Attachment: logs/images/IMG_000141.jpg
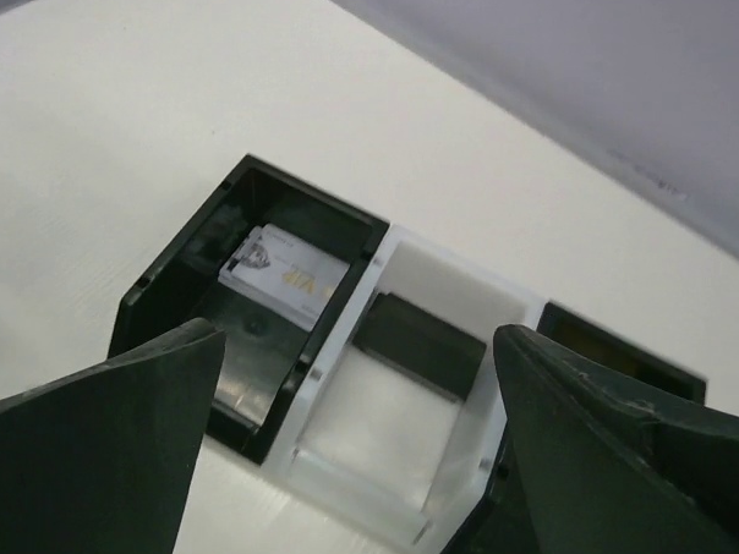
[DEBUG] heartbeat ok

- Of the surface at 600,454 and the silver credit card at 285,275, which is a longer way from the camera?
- The silver credit card at 285,275, it's more distant.
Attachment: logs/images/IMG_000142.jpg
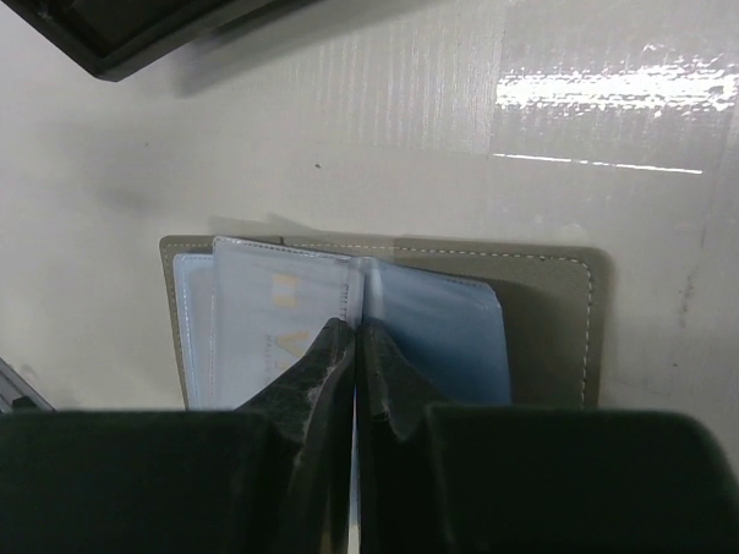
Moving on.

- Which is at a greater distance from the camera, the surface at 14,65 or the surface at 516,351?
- That's the surface at 14,65.
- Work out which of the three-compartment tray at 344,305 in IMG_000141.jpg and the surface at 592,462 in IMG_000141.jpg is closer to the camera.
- The surface at 592,462 in IMG_000141.jpg is nearer the lens.
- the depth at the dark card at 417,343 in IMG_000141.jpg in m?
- About 0.377 meters from the camera.
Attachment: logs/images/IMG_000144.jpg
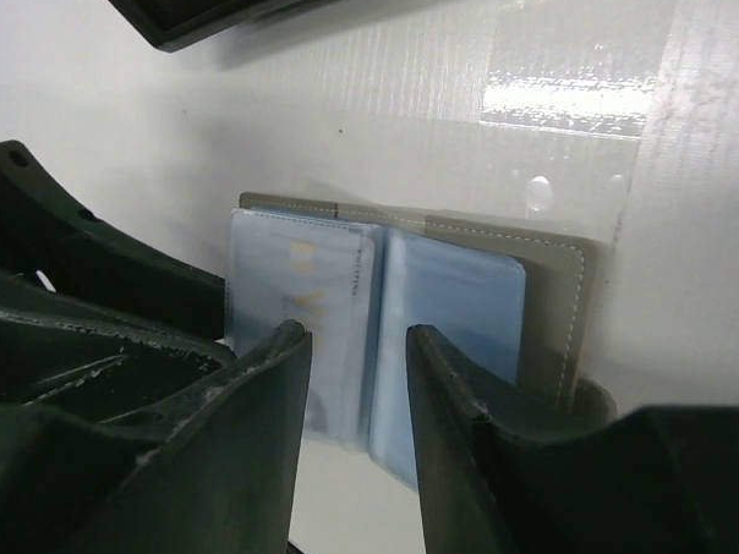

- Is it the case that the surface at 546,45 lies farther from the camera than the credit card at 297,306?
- no
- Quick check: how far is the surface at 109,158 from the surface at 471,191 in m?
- Roughly 0.255 meters.
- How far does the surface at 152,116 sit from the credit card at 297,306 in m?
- 0.162 meters
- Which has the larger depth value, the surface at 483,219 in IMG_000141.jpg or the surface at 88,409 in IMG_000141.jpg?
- The surface at 483,219 in IMG_000141.jpg is farther.
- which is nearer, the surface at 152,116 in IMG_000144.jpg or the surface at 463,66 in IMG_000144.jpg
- The surface at 463,66 in IMG_000144.jpg, by the look of it.
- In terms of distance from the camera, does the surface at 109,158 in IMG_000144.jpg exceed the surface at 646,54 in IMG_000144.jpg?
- yes
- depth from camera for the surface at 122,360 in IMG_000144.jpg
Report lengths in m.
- Around 0.156 meters.
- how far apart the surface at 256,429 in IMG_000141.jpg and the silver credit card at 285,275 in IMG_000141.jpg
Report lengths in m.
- It comes to 0.130 meters.
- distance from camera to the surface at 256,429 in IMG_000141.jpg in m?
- That's 0.296 meters.
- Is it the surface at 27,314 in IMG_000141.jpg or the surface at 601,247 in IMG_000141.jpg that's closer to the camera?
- Going with the surface at 27,314 in IMG_000141.jpg.
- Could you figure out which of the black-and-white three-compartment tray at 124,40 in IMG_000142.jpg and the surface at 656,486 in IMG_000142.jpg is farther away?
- Looks like the black-and-white three-compartment tray at 124,40 in IMG_000142.jpg.
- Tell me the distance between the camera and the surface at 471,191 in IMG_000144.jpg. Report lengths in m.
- Maybe 0.163 meters.
